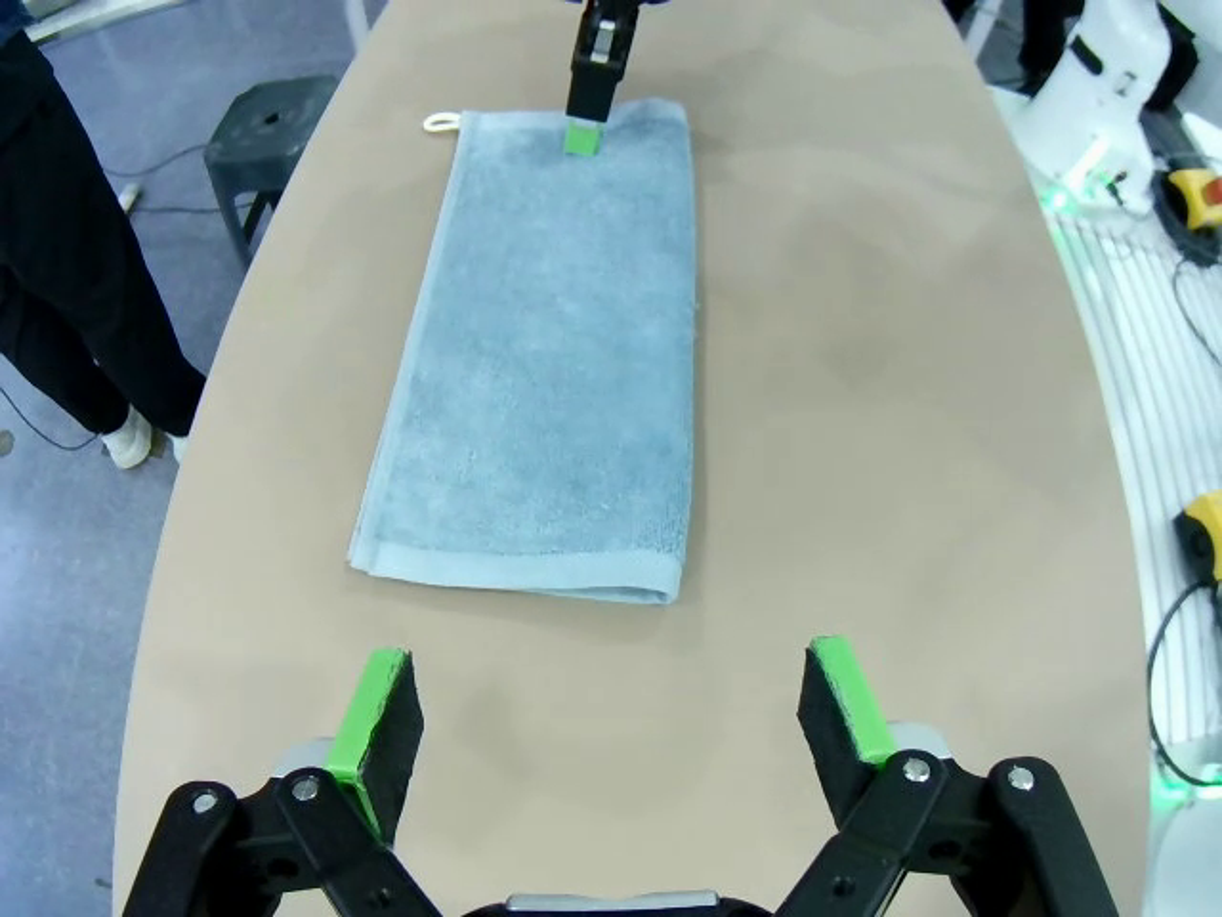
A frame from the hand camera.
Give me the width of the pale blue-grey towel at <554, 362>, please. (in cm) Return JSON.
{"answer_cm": 16.6}
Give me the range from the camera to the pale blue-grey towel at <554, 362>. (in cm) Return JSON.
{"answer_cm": 38.7}
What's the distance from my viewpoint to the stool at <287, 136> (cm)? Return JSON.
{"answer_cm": 111.2}
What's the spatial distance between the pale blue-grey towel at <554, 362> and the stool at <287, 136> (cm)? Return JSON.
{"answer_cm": 109.0}
